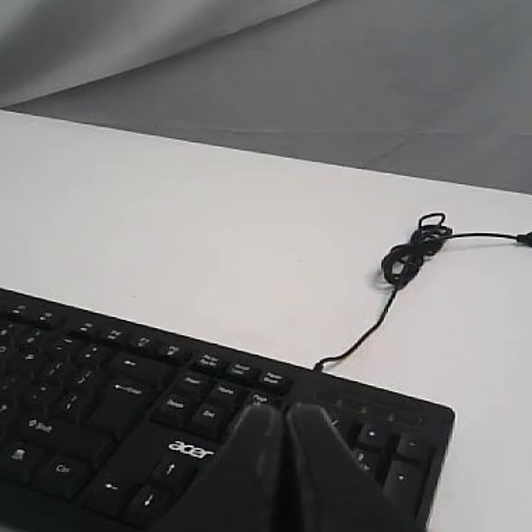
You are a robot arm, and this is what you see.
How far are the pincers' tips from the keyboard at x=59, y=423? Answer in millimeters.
The gap is 248 millimeters.
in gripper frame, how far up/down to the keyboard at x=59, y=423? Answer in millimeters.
Move 103 millimeters down.
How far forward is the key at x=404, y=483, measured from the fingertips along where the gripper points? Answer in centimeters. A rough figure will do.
Estimated 16 centimeters.
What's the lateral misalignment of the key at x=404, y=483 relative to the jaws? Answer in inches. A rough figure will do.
From here, 2 inches to the right.
